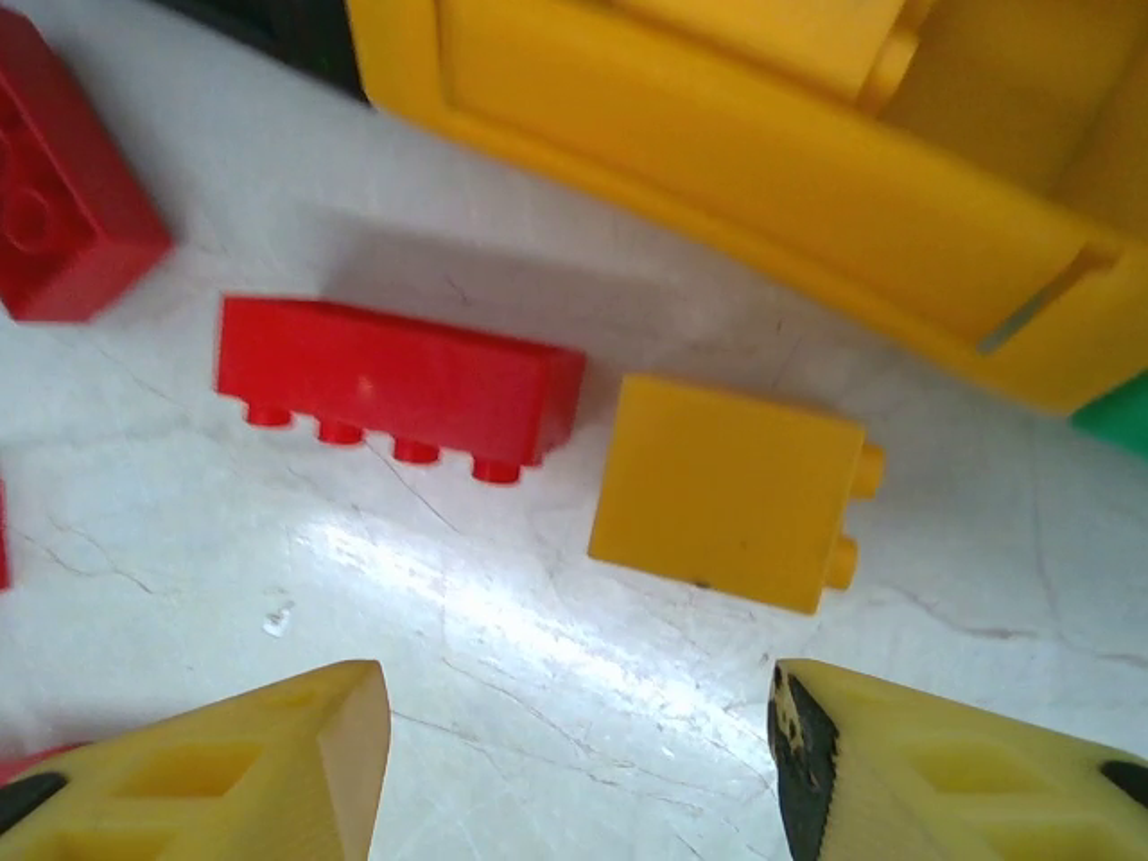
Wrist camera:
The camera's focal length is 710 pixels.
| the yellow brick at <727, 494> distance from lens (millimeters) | 113 |
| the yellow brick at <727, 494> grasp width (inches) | 1.5 |
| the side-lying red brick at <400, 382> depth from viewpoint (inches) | 4.9 |
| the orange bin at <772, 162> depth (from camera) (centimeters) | 9.5 |
